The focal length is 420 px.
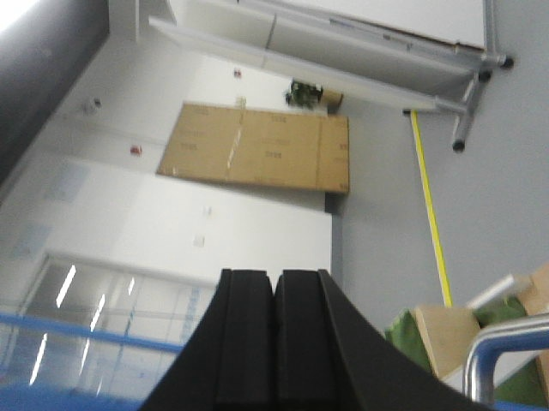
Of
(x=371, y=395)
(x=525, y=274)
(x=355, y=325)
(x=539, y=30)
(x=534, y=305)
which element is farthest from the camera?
(x=539, y=30)

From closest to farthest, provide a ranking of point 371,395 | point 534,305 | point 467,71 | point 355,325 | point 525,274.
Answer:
point 371,395 → point 355,325 → point 534,305 → point 525,274 → point 467,71

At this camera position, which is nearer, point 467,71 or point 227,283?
point 227,283

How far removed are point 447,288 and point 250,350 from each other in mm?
2177

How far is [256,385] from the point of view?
0.08 m

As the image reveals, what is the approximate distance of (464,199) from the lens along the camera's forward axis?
208.4 centimetres

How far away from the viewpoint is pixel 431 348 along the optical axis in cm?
121.3

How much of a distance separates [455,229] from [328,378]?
2207 millimetres

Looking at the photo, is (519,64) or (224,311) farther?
(519,64)

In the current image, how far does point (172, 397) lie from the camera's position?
0.07 meters

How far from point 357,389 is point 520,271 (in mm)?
1834

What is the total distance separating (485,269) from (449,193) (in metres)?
0.51

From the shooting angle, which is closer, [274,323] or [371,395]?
[371,395]

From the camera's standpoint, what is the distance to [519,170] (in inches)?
69.04

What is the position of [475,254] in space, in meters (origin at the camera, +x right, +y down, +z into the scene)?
(0.904, 0.286, 1.916)

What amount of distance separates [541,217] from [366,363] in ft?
5.84

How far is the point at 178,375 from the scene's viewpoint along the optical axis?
7.7 cm

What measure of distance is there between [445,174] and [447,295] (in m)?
0.66

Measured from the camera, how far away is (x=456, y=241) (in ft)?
6.80

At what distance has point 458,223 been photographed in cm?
209.0

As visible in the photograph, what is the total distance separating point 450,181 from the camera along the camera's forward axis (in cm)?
224.1

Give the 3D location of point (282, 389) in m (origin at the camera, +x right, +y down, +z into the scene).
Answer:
(0.002, 0.036, 0.077)

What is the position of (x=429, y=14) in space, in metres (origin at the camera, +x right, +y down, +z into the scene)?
(0.827, -0.945, 2.277)
